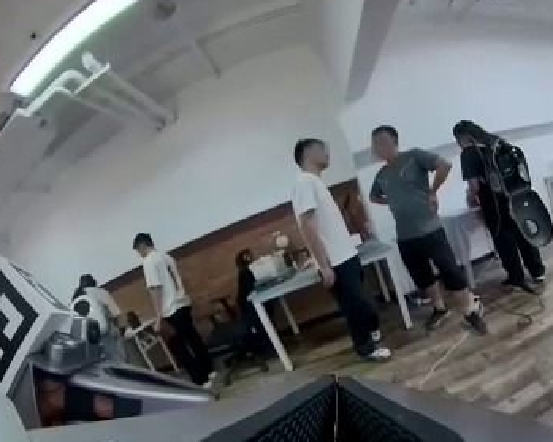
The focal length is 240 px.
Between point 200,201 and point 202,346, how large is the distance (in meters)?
1.421

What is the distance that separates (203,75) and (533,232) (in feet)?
10.901

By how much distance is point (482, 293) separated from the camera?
1510 mm

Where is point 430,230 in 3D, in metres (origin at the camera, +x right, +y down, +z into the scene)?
(1.031, 0.041, 1.388)

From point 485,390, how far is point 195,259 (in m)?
2.706

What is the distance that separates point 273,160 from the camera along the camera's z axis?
7.627 feet

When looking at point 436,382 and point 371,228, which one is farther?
point 371,228

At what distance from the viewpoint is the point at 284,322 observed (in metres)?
2.475

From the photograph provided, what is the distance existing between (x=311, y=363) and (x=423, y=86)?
292.8cm

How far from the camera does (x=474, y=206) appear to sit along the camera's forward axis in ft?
5.430

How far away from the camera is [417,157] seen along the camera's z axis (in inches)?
56.35

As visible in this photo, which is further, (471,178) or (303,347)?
(303,347)

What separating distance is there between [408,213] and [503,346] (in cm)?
110.7

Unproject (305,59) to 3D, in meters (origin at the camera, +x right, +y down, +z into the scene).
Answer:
(0.213, -1.659, 2.252)

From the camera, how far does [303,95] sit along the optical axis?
2260 millimetres

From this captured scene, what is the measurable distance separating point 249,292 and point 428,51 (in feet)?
10.098

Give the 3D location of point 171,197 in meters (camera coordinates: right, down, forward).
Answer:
(-1.087, -0.258, 2.509)

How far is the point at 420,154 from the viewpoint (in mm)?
1420

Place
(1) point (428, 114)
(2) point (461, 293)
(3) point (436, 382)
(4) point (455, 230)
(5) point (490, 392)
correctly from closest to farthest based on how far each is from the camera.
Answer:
(5) point (490, 392), (3) point (436, 382), (2) point (461, 293), (4) point (455, 230), (1) point (428, 114)

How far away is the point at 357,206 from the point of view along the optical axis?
2.271 meters

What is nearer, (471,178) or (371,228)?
(471,178)

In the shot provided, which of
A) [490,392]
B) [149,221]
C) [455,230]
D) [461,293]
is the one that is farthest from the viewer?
[149,221]

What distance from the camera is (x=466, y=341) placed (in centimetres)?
111.5
